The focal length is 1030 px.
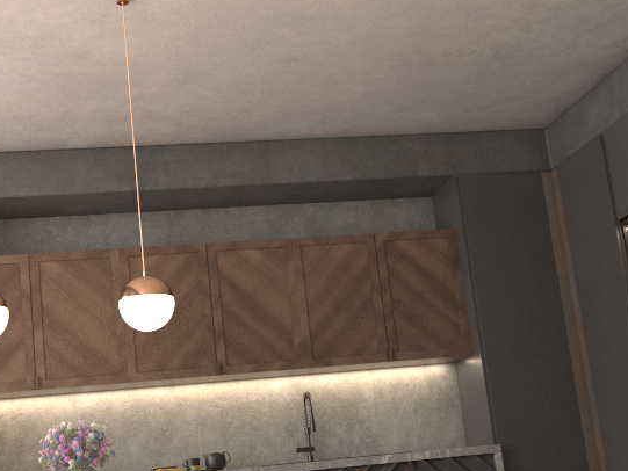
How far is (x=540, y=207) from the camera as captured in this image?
276 inches

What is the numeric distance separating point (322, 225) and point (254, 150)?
0.81 metres

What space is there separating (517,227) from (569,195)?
39 cm

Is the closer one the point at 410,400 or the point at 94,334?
the point at 94,334

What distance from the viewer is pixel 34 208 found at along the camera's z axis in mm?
6591

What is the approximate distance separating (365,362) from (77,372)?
1841 mm

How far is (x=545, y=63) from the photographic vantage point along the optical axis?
607 cm

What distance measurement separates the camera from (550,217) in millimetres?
7014

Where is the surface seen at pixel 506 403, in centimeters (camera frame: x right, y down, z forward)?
(123, 108, 660)

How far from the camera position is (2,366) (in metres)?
6.16

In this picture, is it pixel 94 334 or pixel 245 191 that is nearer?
pixel 94 334

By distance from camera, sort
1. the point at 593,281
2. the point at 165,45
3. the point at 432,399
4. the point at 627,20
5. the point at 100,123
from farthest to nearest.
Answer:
1. the point at 432,399
2. the point at 593,281
3. the point at 100,123
4. the point at 627,20
5. the point at 165,45

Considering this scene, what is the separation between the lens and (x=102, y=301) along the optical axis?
640 cm

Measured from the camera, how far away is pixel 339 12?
511 centimetres

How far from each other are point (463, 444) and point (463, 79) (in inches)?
98.1

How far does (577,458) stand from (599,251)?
4.37 ft

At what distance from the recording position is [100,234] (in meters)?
6.86

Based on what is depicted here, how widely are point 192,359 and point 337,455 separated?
121 centimetres

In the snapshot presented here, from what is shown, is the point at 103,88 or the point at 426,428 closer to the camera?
the point at 103,88

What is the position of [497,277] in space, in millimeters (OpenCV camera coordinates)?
(1199, 282, 6820)

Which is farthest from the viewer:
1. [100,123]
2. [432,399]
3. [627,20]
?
[432,399]

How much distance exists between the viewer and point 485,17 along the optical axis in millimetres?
5388

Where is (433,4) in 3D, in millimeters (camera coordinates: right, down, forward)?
(582, -1134, 5157)
